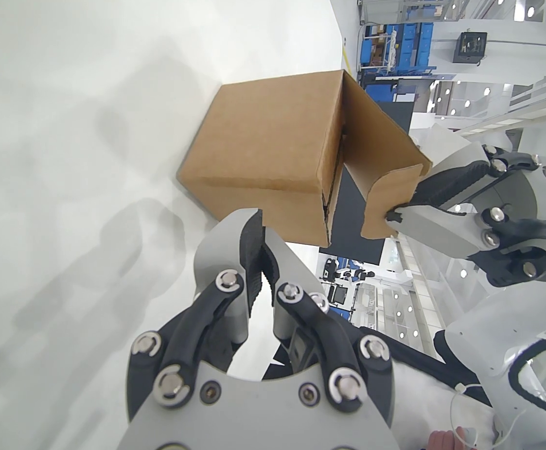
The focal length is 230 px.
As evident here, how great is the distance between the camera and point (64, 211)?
8.5 centimetres

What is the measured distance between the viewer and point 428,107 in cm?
668.8

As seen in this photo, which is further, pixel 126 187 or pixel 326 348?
pixel 126 187

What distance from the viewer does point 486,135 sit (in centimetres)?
650.3

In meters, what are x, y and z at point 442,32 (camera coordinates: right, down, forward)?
(4.280, -4.855, 5.709)

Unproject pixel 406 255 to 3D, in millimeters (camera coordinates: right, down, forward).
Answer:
(3752, 869, 6659)

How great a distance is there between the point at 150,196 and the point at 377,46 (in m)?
8.018

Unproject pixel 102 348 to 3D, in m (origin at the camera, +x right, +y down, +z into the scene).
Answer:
(-0.086, 0.062, 0.107)

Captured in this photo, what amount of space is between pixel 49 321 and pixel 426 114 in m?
8.567

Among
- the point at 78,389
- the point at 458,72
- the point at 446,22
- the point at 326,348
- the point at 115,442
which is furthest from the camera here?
the point at 458,72

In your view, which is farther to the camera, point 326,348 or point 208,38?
point 208,38

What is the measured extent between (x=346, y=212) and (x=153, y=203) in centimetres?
88.6

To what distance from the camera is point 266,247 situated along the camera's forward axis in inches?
4.53

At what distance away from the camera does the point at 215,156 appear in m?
0.135

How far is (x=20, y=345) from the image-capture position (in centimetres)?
7.4

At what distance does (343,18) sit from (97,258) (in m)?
4.761

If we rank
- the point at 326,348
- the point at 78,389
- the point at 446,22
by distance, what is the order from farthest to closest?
the point at 446,22 → the point at 78,389 → the point at 326,348

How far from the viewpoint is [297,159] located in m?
0.123

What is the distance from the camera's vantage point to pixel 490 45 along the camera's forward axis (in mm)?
5498

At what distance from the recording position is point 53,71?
74mm

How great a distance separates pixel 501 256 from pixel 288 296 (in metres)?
0.124

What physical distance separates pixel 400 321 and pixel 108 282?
6.872 meters

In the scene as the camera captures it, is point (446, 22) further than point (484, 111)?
No
